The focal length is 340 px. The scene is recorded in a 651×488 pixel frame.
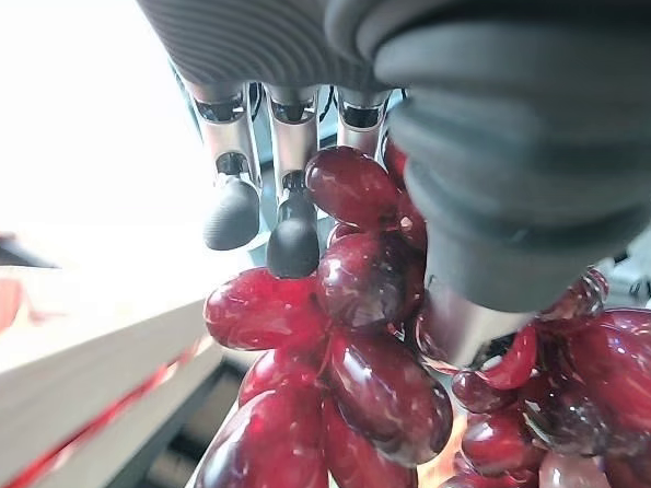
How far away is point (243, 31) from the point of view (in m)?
0.073

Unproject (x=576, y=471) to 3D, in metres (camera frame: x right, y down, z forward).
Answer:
(0.074, 0.068, 0.097)

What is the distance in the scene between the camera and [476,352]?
0.079 metres

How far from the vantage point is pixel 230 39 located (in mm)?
76

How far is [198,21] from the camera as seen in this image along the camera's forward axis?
71 millimetres

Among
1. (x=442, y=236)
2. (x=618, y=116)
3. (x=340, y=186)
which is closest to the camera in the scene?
(x=618, y=116)

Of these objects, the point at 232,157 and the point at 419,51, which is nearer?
the point at 419,51

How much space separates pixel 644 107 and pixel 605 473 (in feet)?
0.350

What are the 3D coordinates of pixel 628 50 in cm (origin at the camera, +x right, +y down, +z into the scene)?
(3.7, -2.3, 4.2)

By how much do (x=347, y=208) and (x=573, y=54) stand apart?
6.6 centimetres

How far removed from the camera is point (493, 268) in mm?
63

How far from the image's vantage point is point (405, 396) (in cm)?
7.8

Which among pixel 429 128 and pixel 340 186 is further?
pixel 340 186

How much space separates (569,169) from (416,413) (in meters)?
0.059

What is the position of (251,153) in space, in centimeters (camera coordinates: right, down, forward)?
(-2.8, -3.3, 12.9)

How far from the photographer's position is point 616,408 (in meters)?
0.088

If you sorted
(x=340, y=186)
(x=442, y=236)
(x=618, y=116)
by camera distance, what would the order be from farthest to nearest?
1. (x=340, y=186)
2. (x=442, y=236)
3. (x=618, y=116)

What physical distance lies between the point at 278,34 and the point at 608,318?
0.380 feet

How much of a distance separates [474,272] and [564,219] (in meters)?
0.017

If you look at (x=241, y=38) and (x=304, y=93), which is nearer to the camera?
(x=241, y=38)

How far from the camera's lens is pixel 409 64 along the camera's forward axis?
0.058m

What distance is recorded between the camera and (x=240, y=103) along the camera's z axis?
4.44 inches

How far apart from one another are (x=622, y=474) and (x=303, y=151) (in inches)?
5.64
